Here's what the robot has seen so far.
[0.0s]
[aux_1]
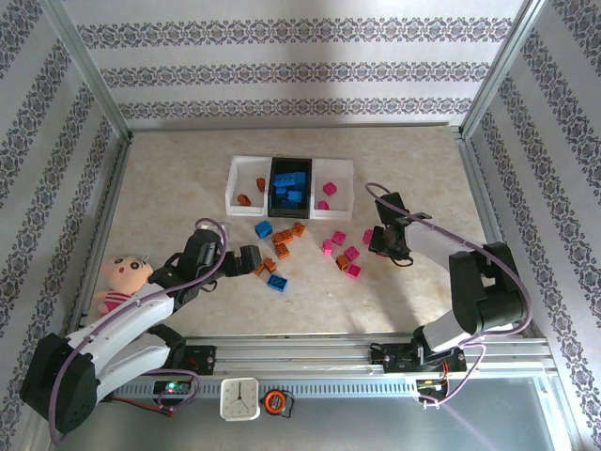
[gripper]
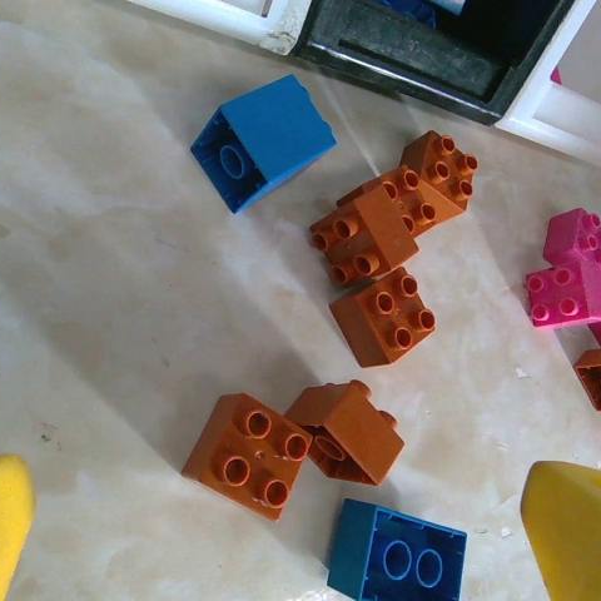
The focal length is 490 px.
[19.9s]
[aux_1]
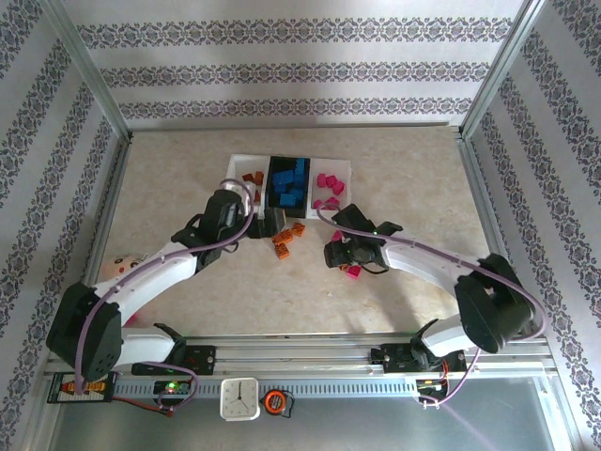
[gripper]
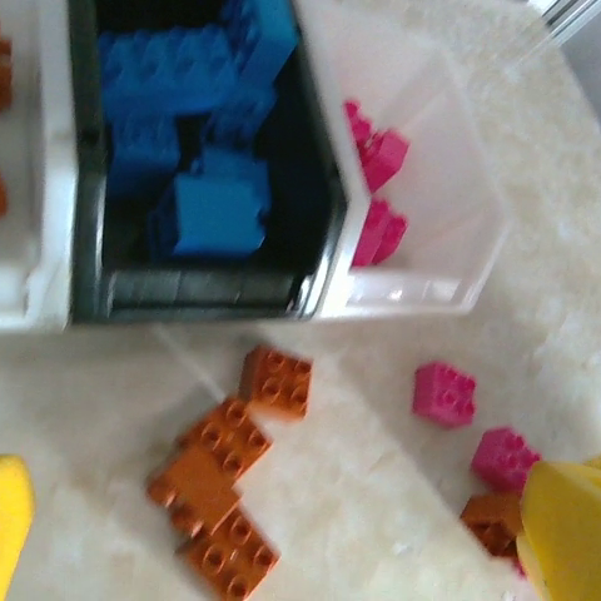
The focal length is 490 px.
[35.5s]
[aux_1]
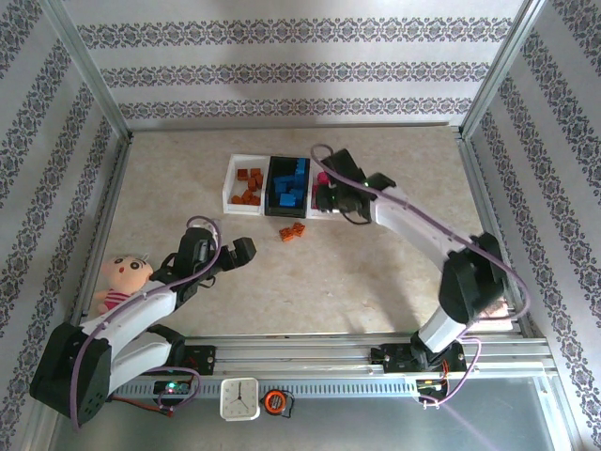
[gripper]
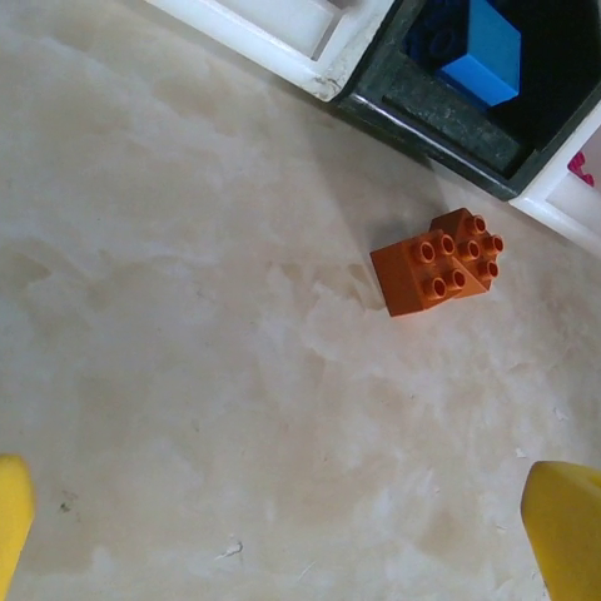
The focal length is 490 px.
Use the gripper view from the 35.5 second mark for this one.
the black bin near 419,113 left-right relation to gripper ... right
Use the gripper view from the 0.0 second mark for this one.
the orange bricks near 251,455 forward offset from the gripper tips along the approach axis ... 2.1 inches
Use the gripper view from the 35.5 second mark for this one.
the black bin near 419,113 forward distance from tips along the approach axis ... 5.9 inches
